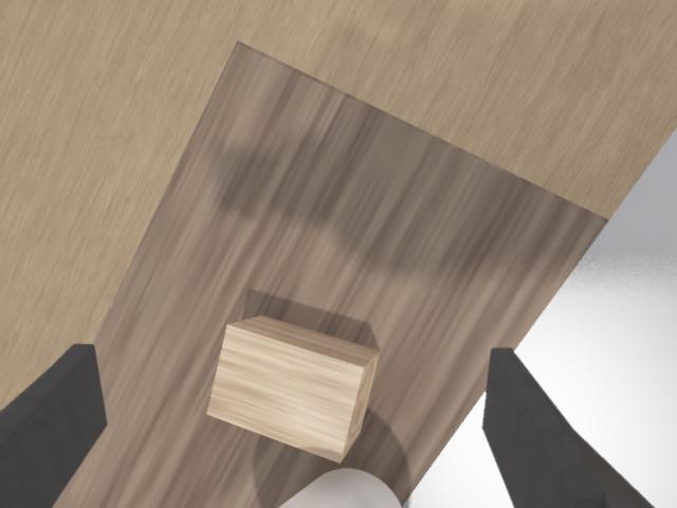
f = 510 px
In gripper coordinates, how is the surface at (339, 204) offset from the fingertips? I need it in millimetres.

10 to the right, then 6 up, then 150 forward

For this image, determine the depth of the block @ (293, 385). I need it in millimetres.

221

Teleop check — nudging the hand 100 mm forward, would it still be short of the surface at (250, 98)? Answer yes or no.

Yes.

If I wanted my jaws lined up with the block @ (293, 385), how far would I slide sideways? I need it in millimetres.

10 to the left

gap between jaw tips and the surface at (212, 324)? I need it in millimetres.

168

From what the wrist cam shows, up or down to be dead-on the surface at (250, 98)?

up

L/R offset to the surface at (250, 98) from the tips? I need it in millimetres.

37 to the left

